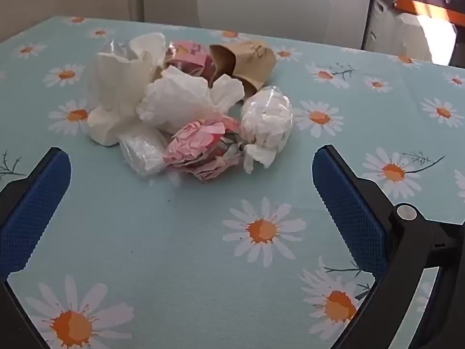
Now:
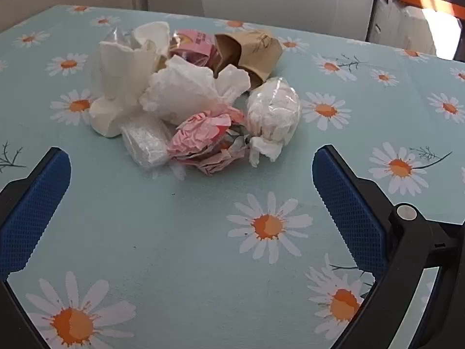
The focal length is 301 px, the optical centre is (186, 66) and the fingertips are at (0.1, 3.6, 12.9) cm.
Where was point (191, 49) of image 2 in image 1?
[187, 59]
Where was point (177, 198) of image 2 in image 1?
[173, 204]
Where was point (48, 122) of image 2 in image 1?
[46, 132]
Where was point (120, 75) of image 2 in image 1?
[116, 85]
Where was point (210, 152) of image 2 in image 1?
[205, 159]
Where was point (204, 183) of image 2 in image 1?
[200, 189]
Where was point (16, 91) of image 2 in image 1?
[15, 101]
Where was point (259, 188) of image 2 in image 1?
[253, 194]
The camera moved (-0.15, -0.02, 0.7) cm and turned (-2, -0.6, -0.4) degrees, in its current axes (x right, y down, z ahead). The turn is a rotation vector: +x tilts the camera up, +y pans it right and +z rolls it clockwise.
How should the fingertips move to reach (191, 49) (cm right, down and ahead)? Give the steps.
In image 1: (187, 59)
Lens distortion: small
Without the rotation = (187, 59) rotated by (2, 0.6, 0.4) degrees = (190, 48)
Parallax in x = 190 - 191 = -1 px, too small to triangulate
Depth by eye ~ 28.2 cm
Right of the camera = (x - centre x) * depth / focal length = (191 - 186) * 28.2 / 301 = 0.5 cm
Down from the camera = (y - centre y) * depth / focal length = (49 - 66) * 28.2 / 301 = -1.6 cm
Offset = (right, down, depth) - fingertips = (0.5, -1.6, 28.2) - (0.1, 3.6, 12.9) = (0.4, -5.2, 15.3) cm
Between the fingers? no
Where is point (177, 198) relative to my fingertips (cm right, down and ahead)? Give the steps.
In image 1: (173, 204)
Lens distortion: too large to triangulate
Depth by eye ~ 19.2 cm
Right of the camera ~ -0.6 cm
Down from the camera ~ 9.1 cm
Offset = (right, down, depth) - fingertips = (-0.6, 9.1, 19.2) - (0.1, 3.6, 12.9) = (-0.7, 5.5, 6.3) cm
Between the fingers? no
